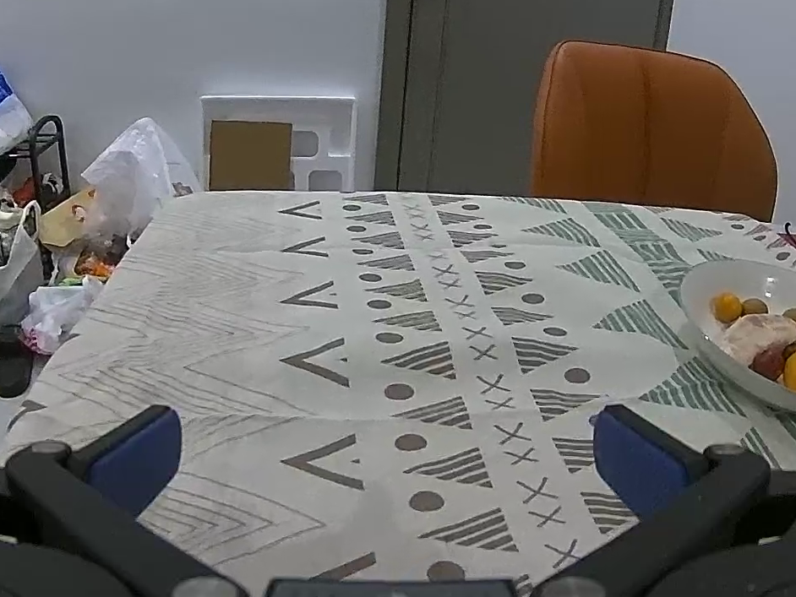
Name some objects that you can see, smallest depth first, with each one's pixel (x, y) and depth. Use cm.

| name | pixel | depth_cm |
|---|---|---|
| orange fruit | [727, 308] | 47.2 |
| brown leather chair | [618, 123] | 91.1 |
| white plastic bag | [55, 310] | 149.3 |
| white plastic bag | [143, 167] | 160.2 |
| brown cardboard box | [251, 154] | 179.7 |

